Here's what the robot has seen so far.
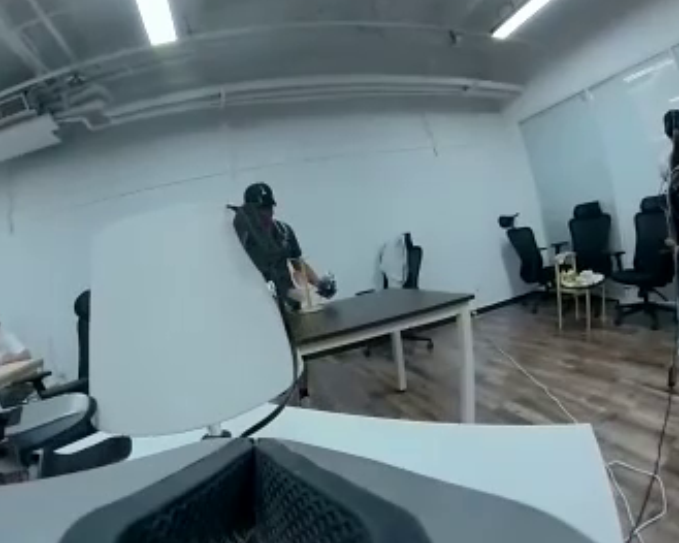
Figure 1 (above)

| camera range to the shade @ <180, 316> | 0.22 m |
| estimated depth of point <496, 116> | 4.21 m |
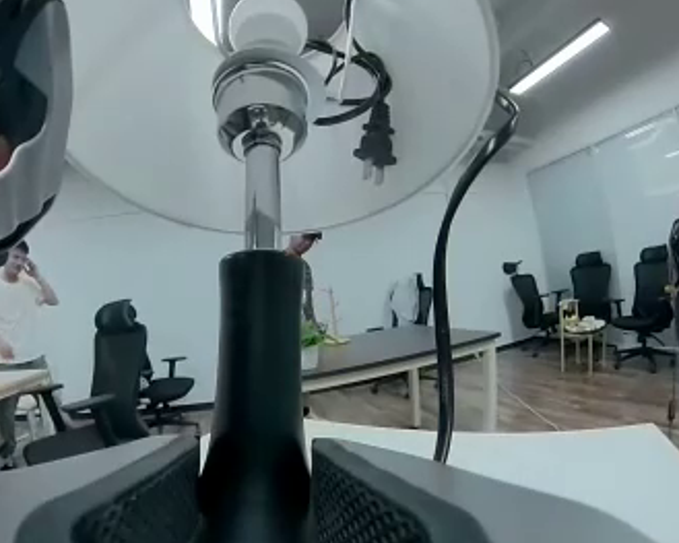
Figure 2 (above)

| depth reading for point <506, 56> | 3.39 m |
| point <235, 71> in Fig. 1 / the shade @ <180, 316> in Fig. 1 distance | 3.53 m |
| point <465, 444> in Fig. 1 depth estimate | 0.44 m |
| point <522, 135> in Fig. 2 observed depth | 4.10 m |
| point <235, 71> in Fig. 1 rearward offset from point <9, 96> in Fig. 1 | 1.33 m |
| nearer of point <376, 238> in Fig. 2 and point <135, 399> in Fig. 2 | point <135, 399> in Fig. 2 |
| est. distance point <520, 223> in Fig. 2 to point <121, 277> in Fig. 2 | 5.20 m |
